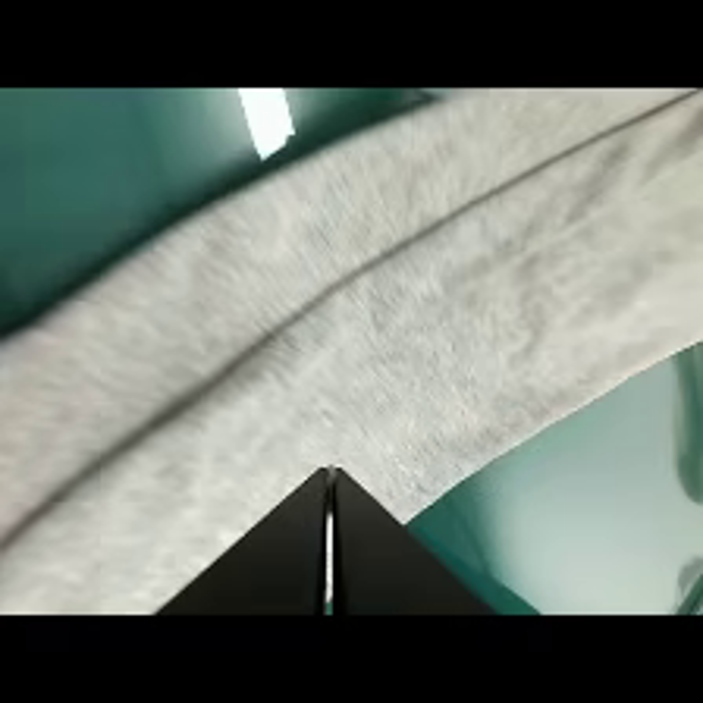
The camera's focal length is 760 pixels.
range to the point at (161,525) (mm):
195
the point at (494,139) distance from the point at (61,177) (mm):
162
the point at (61,177) depth (from camera) (mm):
164
the point at (387,378) z-depth (mm):
248
the point at (252,513) ↔ the point at (161,525) distance (mm):
30
